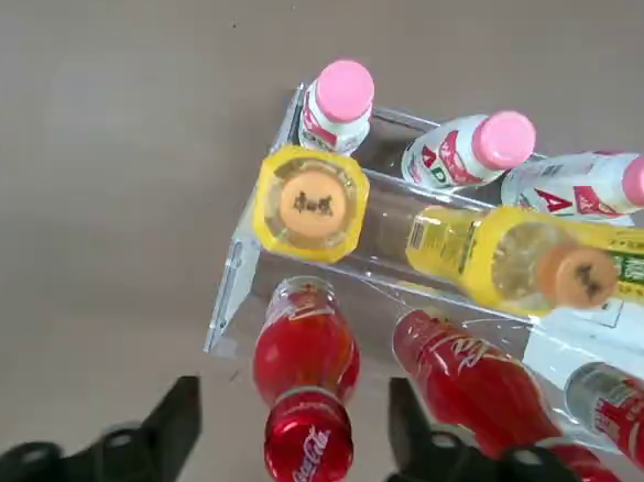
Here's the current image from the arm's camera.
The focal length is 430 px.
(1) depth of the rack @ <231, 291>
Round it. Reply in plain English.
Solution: Relative to the camera, the rack @ <231, 291> sits at a depth of 28 centimeters.
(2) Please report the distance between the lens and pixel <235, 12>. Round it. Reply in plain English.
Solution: From where the picture was taken, pixel <235, 12> is about 47 centimeters away.
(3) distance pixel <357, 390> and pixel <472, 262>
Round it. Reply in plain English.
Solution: Between pixel <357, 390> and pixel <472, 262>, the distance is 32 centimeters.
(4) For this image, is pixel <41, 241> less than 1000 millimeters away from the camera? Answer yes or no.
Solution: yes
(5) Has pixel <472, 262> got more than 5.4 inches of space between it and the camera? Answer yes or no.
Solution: yes
